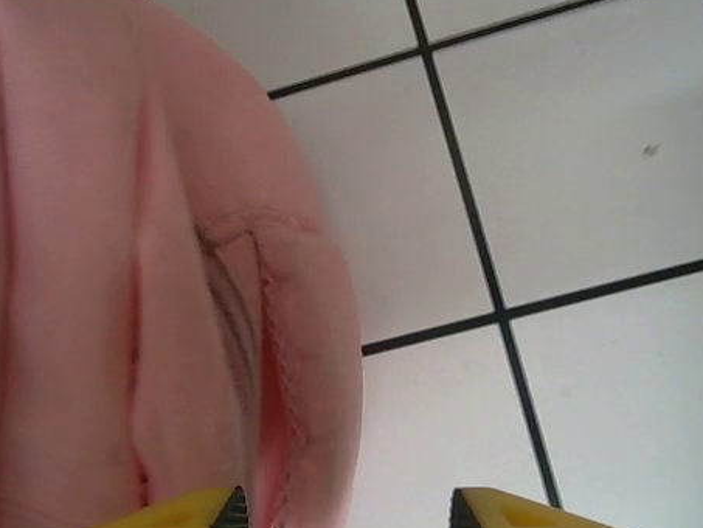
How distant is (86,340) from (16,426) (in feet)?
0.068

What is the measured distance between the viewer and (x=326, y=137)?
22.6 centimetres

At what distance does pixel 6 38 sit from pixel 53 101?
0.048 feet

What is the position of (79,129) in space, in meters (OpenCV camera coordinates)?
(-0.052, -0.025, 0.116)

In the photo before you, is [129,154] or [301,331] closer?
[129,154]

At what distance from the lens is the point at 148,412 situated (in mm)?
113

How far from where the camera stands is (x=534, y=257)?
8.26 inches

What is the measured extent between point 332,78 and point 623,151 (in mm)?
105

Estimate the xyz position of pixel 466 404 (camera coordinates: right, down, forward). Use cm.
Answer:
(3.8, 4.7, 20.4)

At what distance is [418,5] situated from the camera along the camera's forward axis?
0.230 m

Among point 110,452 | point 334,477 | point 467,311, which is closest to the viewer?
point 110,452

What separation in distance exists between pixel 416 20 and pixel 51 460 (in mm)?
190

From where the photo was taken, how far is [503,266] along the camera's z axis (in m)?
0.211

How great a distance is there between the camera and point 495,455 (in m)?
0.200

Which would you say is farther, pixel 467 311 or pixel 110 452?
pixel 467 311

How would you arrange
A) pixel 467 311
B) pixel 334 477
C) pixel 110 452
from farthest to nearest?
pixel 467 311
pixel 334 477
pixel 110 452

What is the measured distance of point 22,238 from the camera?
11.4cm

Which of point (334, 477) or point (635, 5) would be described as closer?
point (334, 477)

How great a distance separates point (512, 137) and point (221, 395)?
0.146 meters

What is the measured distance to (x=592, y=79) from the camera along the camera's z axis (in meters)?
0.218

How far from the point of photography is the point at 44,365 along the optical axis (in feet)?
0.364

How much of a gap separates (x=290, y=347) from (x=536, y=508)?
3.02 inches

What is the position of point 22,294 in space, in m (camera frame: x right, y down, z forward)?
(-0.061, 0.006, 0.113)
